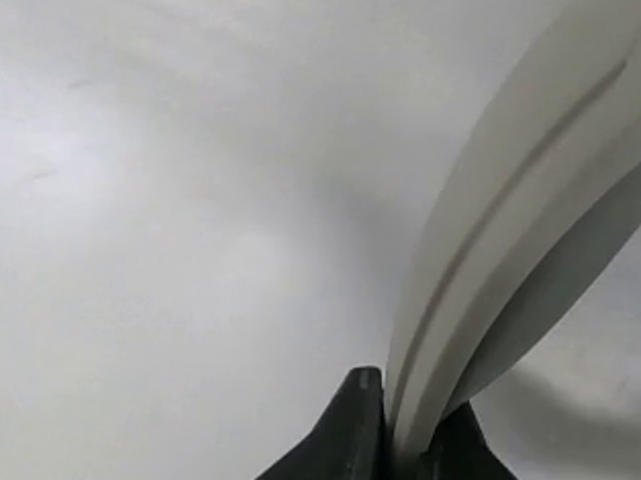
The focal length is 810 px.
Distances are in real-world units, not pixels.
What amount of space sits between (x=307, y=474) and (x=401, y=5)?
4.04 inches

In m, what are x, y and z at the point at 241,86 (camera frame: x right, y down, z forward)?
(-0.016, -0.031, 0.173)

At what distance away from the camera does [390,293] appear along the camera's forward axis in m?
0.188

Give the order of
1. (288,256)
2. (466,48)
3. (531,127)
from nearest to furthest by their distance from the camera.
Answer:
(531,127)
(466,48)
(288,256)

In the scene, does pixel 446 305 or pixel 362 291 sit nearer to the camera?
pixel 446 305

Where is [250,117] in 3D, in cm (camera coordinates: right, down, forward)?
(-1.4, -2.5, 17.5)

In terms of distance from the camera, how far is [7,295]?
0.196 metres

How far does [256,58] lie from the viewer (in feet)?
0.558

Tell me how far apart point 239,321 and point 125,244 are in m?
0.031

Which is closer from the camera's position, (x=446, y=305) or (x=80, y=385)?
(x=446, y=305)

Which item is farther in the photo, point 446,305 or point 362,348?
point 362,348

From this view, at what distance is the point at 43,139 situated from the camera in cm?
18.1

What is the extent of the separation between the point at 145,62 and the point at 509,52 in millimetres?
74

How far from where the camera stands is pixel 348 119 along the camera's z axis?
173mm

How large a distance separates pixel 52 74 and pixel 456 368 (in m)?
0.114

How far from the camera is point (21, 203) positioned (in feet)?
0.613

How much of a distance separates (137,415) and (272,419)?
0.033 meters

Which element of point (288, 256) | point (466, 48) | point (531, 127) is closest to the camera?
point (531, 127)

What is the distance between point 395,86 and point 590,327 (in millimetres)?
75

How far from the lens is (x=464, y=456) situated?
10.0cm

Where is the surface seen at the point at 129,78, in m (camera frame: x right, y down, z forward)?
(-0.038, -0.033, 0.174)

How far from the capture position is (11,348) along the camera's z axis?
0.202 m

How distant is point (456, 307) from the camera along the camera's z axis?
9.9cm
